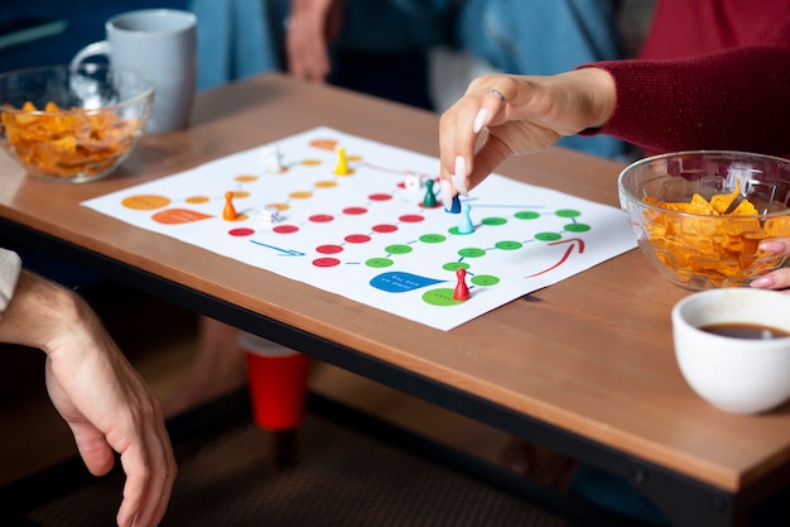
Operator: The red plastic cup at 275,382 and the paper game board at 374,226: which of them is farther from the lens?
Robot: red plastic cup
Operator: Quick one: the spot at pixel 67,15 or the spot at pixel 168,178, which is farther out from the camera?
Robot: spot at pixel 67,15
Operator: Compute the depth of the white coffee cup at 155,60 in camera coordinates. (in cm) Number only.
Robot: 164
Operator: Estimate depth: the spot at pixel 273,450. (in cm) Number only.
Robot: 197
